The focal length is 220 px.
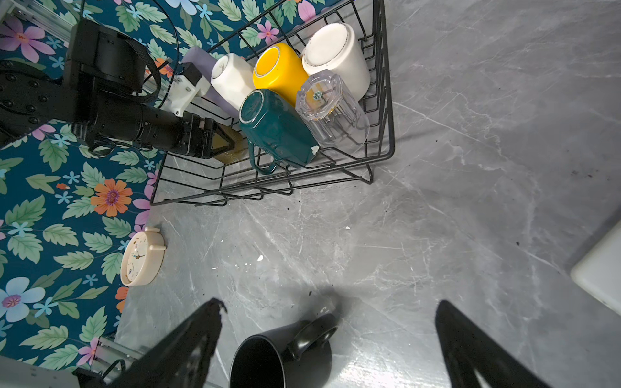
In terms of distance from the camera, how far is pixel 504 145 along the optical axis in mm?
258

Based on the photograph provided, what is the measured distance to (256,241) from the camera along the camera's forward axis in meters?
0.41

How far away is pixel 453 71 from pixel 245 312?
0.49m

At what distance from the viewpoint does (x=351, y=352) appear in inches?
10.88

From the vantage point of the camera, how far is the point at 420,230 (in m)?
0.28

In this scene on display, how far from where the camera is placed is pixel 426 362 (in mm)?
237

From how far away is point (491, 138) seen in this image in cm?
26.7

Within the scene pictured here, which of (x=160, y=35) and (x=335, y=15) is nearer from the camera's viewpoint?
(x=335, y=15)

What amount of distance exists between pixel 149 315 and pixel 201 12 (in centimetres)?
70.9

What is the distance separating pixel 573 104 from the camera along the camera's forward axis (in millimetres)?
238

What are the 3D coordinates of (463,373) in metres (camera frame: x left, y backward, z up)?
(-0.050, -0.079, -0.064)

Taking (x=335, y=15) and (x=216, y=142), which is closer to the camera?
(x=216, y=142)

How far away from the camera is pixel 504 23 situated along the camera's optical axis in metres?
0.30

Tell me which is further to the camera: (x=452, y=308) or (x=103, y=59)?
(x=103, y=59)

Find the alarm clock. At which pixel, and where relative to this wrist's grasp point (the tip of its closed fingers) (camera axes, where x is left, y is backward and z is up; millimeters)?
(141, 257), offset (463, -453, -116)

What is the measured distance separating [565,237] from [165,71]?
1.01 meters

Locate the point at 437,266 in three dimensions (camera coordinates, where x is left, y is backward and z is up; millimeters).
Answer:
(-132, -257, -88)

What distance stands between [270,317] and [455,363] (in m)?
0.33
